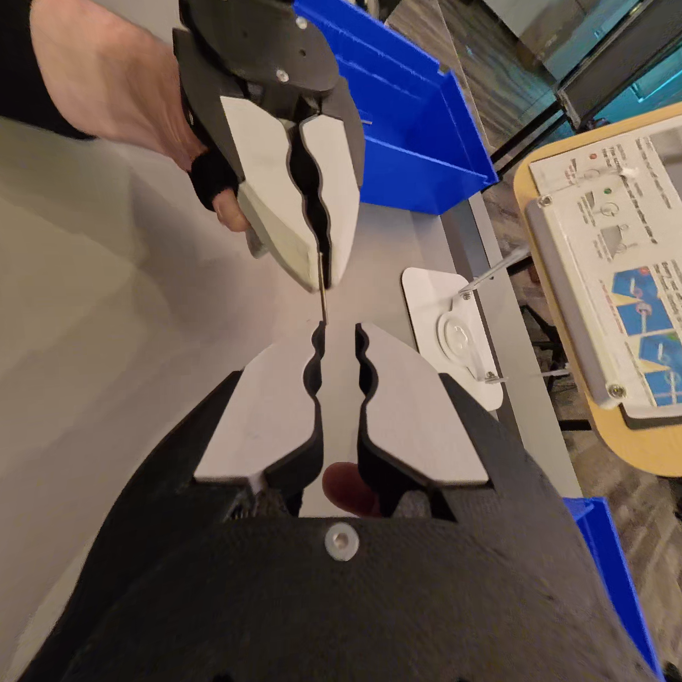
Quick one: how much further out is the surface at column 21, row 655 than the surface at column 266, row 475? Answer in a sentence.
The gap is 3.6 inches.
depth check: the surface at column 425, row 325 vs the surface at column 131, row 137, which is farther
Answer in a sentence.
It would be the surface at column 425, row 325.
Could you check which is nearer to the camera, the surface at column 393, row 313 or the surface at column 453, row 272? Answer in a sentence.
The nearer one is the surface at column 393, row 313.
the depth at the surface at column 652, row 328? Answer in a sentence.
The depth is 10.3 inches.
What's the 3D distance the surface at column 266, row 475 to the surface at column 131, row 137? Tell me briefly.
Around 10.1 inches, point to point.
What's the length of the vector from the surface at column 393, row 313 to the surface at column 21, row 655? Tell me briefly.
Roughly 15.5 inches in a straight line.
